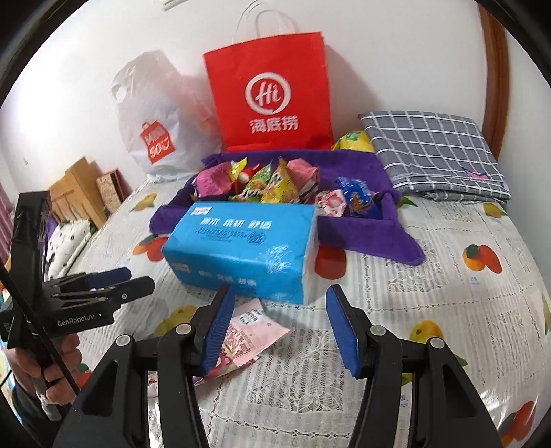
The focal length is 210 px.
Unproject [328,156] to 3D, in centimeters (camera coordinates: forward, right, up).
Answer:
(37.5, 9.2, 14.7)

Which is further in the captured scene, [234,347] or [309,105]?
[309,105]

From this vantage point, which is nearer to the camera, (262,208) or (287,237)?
(287,237)

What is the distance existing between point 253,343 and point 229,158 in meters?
0.386

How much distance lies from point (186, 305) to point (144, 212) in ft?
0.899

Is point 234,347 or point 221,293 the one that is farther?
point 234,347

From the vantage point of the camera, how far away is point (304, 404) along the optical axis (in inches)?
4.94

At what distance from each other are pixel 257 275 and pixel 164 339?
11.8 cm

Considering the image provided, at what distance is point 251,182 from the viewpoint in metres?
0.288

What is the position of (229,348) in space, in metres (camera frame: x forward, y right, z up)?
(0.141, -0.038, -0.086)

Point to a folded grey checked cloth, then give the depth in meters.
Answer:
(436,154), 0.316 meters

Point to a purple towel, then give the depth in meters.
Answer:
[362,234], 0.223 meters

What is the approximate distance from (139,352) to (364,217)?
24.3 centimetres

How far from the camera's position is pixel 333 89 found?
15.29 inches

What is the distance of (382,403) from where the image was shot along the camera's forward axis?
40mm

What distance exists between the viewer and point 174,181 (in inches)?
18.11

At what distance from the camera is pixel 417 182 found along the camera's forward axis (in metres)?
0.274

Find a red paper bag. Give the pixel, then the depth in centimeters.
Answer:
(272, 92), 32.6 centimeters

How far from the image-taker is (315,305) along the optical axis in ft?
0.640

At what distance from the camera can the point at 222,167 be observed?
0.317m

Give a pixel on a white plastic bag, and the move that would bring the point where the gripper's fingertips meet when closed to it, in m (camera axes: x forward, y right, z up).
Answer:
(154, 126), offset (0.233, -0.276, 0.272)

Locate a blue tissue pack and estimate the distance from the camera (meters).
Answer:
[244,245], 0.185 meters

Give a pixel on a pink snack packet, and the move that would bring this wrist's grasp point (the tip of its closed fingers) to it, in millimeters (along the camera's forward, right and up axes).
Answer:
(247, 330), offset (22, -26, -38)
